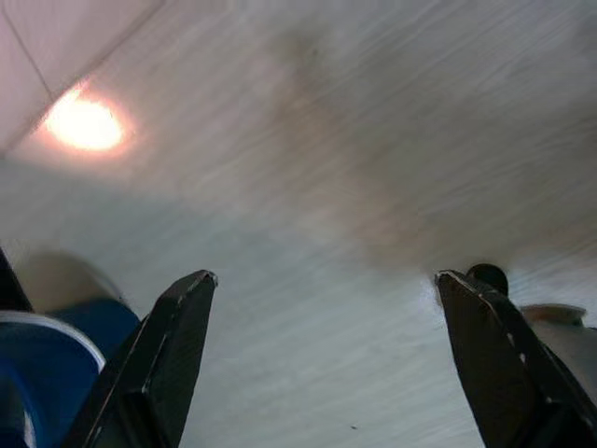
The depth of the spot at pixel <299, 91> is 52 cm.
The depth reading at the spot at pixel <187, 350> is 9 cm.
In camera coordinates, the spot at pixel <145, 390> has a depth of 7 cm.
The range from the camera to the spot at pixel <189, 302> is 9 cm.
